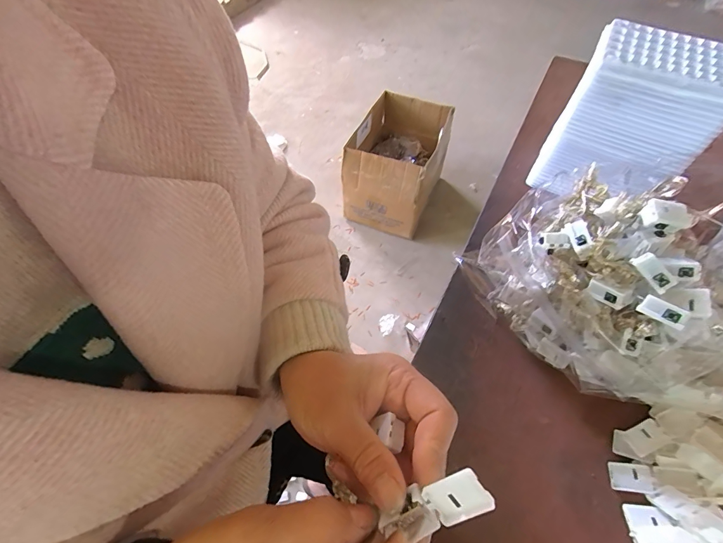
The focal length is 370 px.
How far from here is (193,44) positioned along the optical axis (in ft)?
0.670

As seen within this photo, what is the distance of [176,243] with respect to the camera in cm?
20.8

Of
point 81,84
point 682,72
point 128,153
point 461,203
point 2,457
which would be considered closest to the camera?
point 2,457

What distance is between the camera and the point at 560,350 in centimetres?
32.0

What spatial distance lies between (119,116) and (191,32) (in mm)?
60

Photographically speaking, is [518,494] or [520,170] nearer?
[518,494]

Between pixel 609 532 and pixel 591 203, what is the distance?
25.4cm

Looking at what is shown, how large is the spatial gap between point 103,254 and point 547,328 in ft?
1.071

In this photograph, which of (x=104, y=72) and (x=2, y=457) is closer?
(x=2, y=457)

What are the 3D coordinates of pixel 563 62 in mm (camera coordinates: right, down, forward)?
(346, -358, 636)

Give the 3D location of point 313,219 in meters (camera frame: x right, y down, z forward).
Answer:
(-0.045, -0.050, 0.352)

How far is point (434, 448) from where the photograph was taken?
7.34 inches

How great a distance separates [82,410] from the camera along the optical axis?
166mm

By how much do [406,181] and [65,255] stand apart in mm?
1064

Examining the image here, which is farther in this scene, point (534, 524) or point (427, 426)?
point (534, 524)

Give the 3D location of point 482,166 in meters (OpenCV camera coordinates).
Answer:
(0.509, -0.442, 1.564)

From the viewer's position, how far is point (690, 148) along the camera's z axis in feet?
1.180

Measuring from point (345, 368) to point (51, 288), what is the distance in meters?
0.158

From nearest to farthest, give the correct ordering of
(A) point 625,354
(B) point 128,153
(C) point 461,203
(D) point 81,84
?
(D) point 81,84 → (B) point 128,153 → (A) point 625,354 → (C) point 461,203

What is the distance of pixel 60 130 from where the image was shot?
151 mm

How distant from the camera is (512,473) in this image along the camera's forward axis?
1.015 feet

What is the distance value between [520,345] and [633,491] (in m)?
0.135

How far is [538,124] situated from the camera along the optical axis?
578 mm
